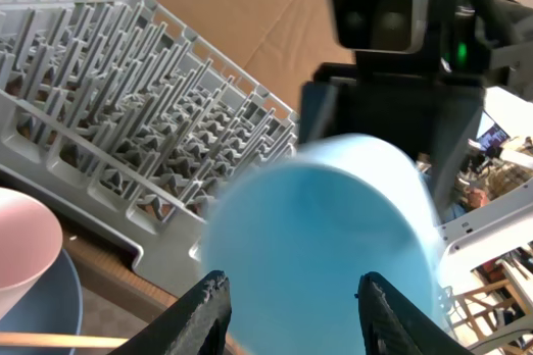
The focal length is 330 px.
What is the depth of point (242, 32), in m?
0.838
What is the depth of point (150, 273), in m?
0.338
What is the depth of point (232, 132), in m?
0.644
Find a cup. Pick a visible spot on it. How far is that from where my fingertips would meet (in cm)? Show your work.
Where the fingertips would meet: pixel (290, 288), depth ≈ 9.5 cm
Cup: pixel (12, 231), depth ≈ 22.0 cm
Forward = object depth − fingertip depth = 22.0 − 9.5 = 12.5 cm
Right of the fingertips ≈ -18.7 cm
Down from the fingertips ≈ 0.6 cm
Total distance = √(forward² + right² + down²) = √(12.5² + (-18.7)² + 0.6²) = 22.5 cm
